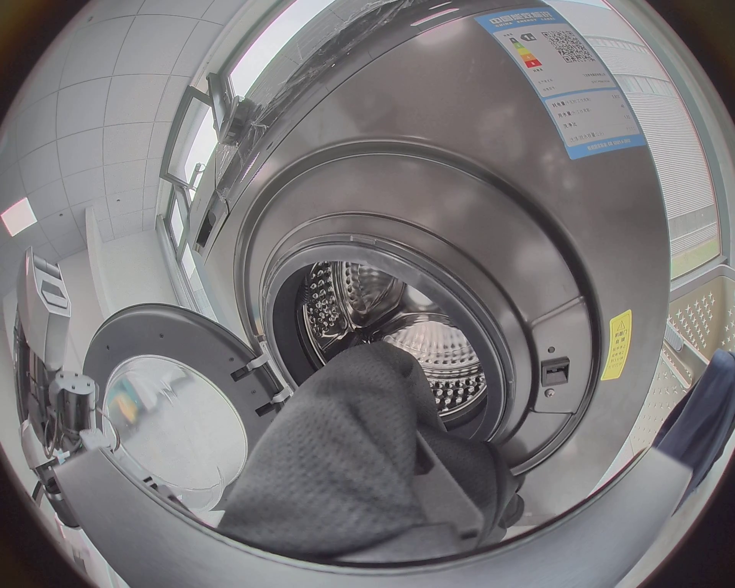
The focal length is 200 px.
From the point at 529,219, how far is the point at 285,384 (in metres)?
0.402

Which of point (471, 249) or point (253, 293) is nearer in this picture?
point (471, 249)

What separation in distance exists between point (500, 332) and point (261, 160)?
26.0cm

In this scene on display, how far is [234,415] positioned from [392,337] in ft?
1.392

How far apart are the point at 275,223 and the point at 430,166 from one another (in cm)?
16.7

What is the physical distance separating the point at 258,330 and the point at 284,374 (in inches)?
3.44

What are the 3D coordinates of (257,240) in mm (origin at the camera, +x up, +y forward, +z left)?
(65, 224, 138)

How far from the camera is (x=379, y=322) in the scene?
556mm

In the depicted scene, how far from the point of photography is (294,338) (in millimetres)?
320

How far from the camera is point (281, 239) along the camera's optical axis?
203mm

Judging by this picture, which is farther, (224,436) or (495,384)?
(224,436)

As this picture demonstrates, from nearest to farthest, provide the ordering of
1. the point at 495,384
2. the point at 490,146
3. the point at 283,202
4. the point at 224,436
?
the point at 490,146 < the point at 495,384 < the point at 283,202 < the point at 224,436

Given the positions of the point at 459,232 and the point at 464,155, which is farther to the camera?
the point at 459,232

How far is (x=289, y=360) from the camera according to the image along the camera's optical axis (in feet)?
1.008

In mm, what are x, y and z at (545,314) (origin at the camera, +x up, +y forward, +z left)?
(-14, 104, -118)

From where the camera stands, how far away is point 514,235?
99 millimetres

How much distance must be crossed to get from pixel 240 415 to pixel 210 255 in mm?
292

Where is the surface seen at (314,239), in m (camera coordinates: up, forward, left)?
(0.049, 0.175, 0.049)

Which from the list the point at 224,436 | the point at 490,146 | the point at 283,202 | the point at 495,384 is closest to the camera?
the point at 490,146

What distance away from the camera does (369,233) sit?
149 mm

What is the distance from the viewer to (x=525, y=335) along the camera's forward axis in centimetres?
11.7

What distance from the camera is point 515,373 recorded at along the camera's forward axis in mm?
125

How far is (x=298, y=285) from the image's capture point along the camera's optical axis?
274mm
